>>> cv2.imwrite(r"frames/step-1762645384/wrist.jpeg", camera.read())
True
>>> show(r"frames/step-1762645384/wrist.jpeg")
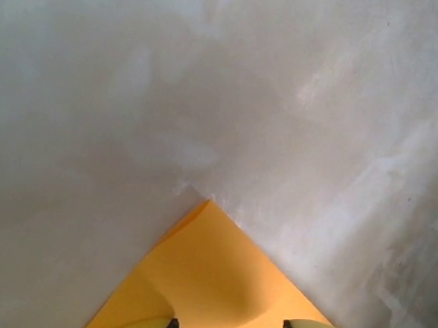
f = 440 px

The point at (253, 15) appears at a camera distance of 0.081 m.
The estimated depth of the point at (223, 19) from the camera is 0.078 m.
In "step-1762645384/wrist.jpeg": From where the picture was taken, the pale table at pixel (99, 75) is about 0.068 m away.
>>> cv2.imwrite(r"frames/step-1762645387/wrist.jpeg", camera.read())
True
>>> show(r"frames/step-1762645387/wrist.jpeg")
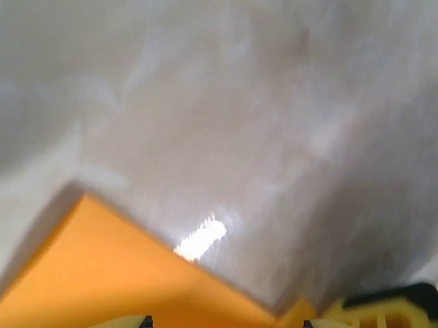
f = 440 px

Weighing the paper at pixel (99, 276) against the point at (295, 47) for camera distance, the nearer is the paper at pixel (99, 276).
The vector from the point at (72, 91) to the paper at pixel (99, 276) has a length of 0.057 m.
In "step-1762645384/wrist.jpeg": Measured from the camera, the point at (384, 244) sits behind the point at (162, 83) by 0.057 m.
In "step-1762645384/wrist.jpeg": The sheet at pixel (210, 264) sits 0.091 m from the camera.
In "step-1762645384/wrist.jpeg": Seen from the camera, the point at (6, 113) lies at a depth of 0.062 m.
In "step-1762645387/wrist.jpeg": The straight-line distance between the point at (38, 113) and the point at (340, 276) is 0.148 m.
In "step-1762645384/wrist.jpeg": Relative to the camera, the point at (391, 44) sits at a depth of 0.106 m.
